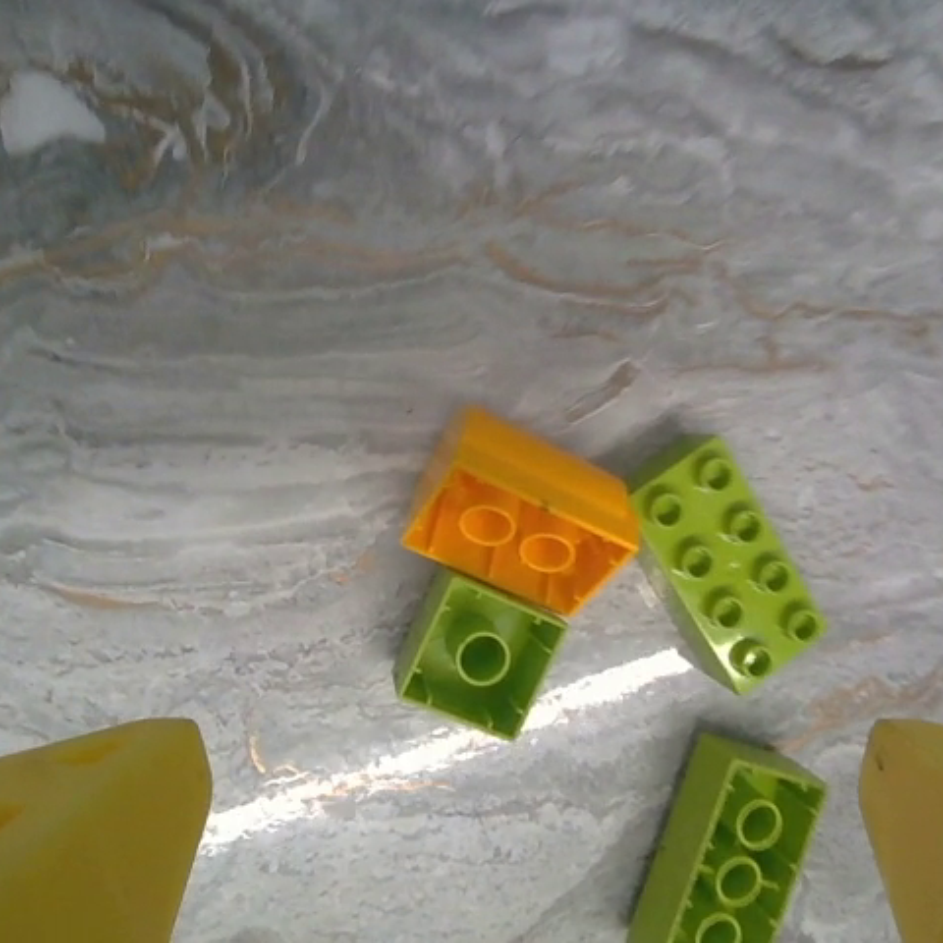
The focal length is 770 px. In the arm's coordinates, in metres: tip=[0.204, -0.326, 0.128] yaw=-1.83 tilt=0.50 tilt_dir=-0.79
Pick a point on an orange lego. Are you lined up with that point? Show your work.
Orange lego: pixel (509, 509)
Spot straight below the gripper: (428, 614)
Error right in the picture: about 0.017 m
Error up in the picture: about 0.025 m
Picture right, in the arm's axes = (cos(yaw), sin(yaw)) = (cos(-1.83), sin(-1.83)) = (-0.256, -0.967)
Picture up, in the arm's axes = (-sin(yaw), cos(yaw)) = (0.967, -0.256)
Move = error right * picture right + error up * picture up = 0.017 * (-0.256, -0.967) + 0.025 * (0.967, -0.256) = (0.020, -0.023) m
New position = tip + move = (0.204, -0.326) + (0.020, -0.023) = (0.224, -0.349) m
Distance to move = sqrt(0.020^2 + (-0.023)^2) = 0.030 m
Lined up (within 0.02 m)? 0.030 >= 0.02, so no
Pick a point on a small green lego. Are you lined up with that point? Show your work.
Small green lego: pixel (476, 657)
Spot straight below the gripper: (428, 614)
Error right in the picture: about 0.013 m
Error up in the picture: about -0.012 m
Picture right, in the arm's axes = (cos(yaw), sin(yaw)) = (cos(-1.83), sin(-1.83)) = (-0.256, -0.967)
Picture up, in the arm's axes = (-sin(yaw), cos(yaw)) = (0.967, -0.256)
Move = error right * picture right + error up * picture up = 0.013 * (-0.256, -0.967) + (-0.012) * (0.967, -0.256) = (-0.015, -0.009) m
New position = tip + move = (0.204, -0.326) + (-0.015, -0.009) = (0.189, -0.335) m
Distance to move = sqrt((-0.015)^2 + (-0.009)^2) = 0.017 m
Lined up (within 0.02 m)? 0.017 < 0.02, so yes
